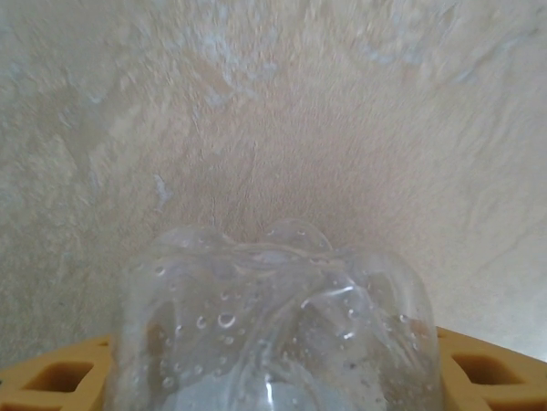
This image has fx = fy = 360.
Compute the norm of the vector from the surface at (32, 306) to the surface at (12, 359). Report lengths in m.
About 0.022 m.
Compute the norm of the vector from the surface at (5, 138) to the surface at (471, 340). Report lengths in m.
About 0.166 m.
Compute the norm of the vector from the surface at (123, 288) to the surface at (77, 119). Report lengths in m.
About 0.065 m.
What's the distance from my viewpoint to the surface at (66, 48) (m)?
About 0.131 m.
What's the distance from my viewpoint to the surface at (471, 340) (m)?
About 0.076 m.
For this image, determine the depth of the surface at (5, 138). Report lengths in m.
About 0.133 m.
